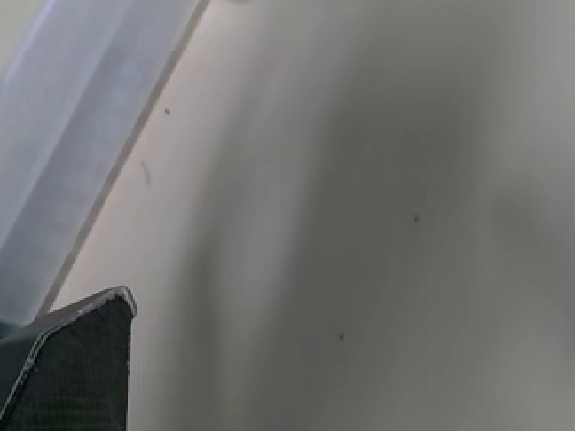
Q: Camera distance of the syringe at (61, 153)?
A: 18cm
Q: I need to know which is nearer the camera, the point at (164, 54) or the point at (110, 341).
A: the point at (110, 341)
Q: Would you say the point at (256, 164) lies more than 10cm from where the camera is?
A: yes
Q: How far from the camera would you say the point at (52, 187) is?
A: 18cm
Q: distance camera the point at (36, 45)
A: 19cm
